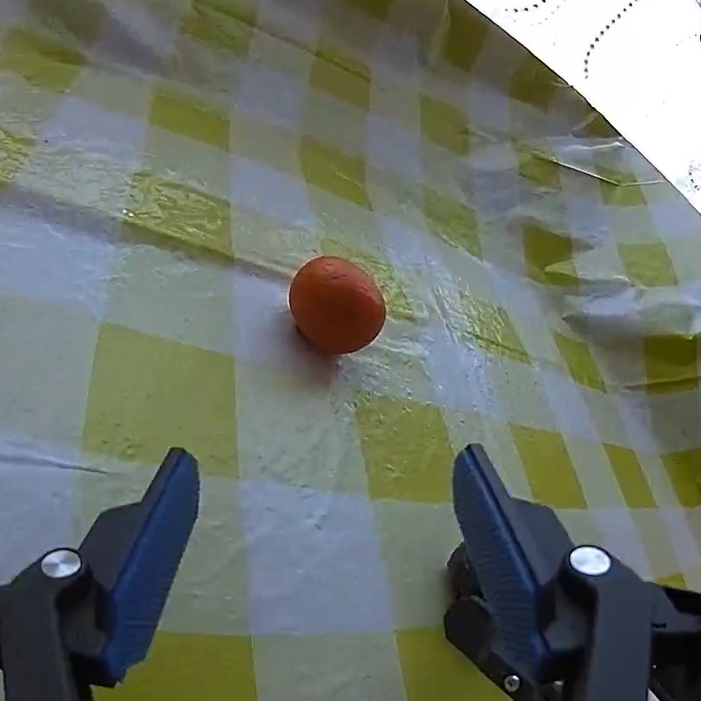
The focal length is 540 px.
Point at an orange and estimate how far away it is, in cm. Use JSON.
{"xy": [336, 305], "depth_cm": 23.0}
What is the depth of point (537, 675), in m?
0.063
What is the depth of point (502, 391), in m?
0.317
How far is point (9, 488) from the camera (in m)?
0.134
